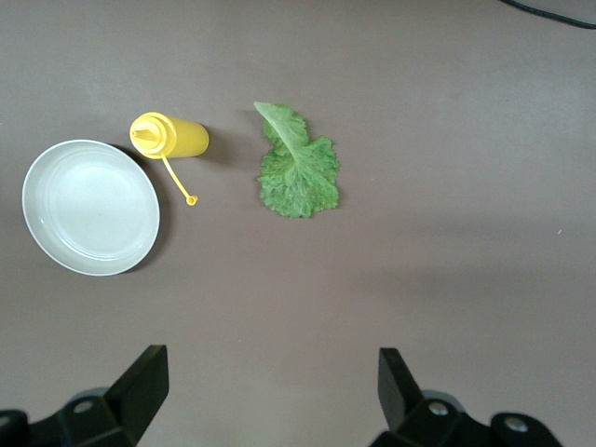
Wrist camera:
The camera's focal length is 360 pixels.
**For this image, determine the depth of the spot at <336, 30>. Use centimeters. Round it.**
approx. 47cm

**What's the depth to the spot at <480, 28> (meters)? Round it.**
approx. 0.47m

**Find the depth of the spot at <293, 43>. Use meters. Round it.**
approx. 0.48m

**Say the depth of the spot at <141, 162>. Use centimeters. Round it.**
approx. 52cm

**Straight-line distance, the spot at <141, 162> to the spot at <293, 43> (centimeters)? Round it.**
approx. 27cm

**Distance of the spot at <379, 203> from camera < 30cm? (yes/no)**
no

